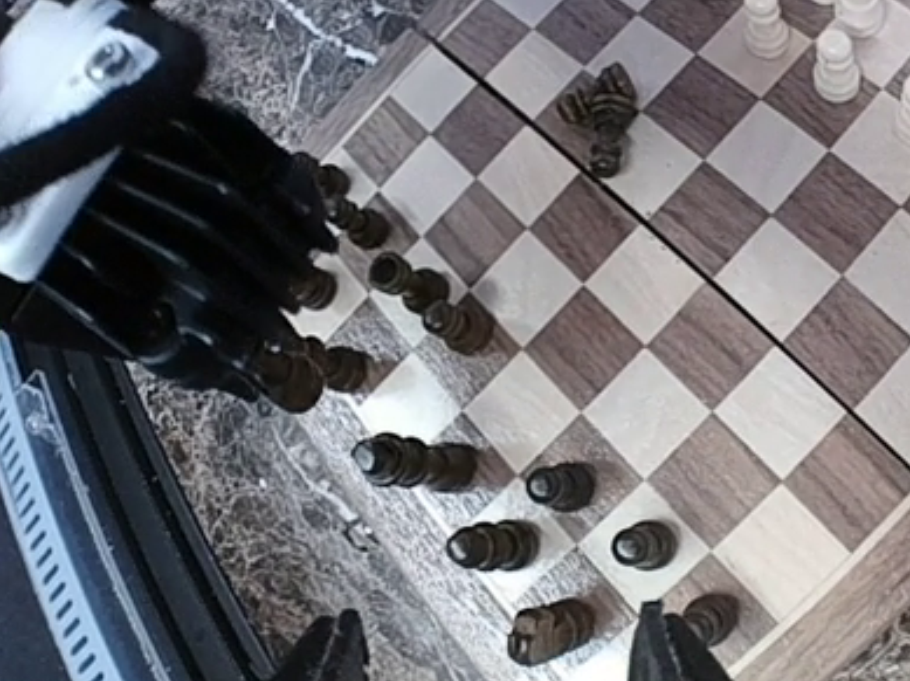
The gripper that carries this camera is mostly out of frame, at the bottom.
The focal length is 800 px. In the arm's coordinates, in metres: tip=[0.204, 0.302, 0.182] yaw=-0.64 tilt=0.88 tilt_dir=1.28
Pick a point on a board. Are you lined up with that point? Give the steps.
Board: pixel (805, 366)
Spot straight below the gripper: (689, 583)
Error right in the image ≈ 0.039 m
Error up in the image ≈ 0.063 m
Image right, in the arm's axes = (cos(yaw), sin(yaw)) = (cos(-0.64), sin(-0.64)) = (0.802, -0.597)
Image up, in the arm's axes = (-sin(yaw), cos(yaw)) = (0.597, 0.802)
Move = error right × image right + error up × image up = 0.039 × (0.802, -0.597) + 0.063 × (0.597, 0.802) = (0.069, 0.027) m
Goal = tip + move = (0.204, 0.302) + (0.069, 0.027) = (0.273, 0.329) m
Distance to move = √(0.069² + 0.027²) = 0.074 m
Lined up (within 0.02 m)? 0.074 ≥ 0.02, so no
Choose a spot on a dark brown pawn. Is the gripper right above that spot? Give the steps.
Dark brown pawn: pixel (644, 546)
Spot straight below the gripper: (689, 583)
Error right in the image ≈ -0.009 m
Error up in the image ≈ 0.012 m
Image right, in the arm's axes = (cos(yaw), sin(yaw)) = (cos(-0.64), sin(-0.64)) = (0.802, -0.597)
Image up, in the arm's axes = (-sin(yaw), cos(yaw)) = (0.597, 0.802)
Move = error right × image right + error up × image up = -0.009 × (0.802, -0.597) + 0.012 × (0.597, 0.802) = (0.000, 0.015) m
Goal = tip + move = (0.204, 0.302) + (0.000, 0.015) = (0.204, 0.317) m
Distance to move = √(0.000² + 0.015²) = 0.015 m
Lined up (within 0.02 m)? 0.015 < 0.02, so yes
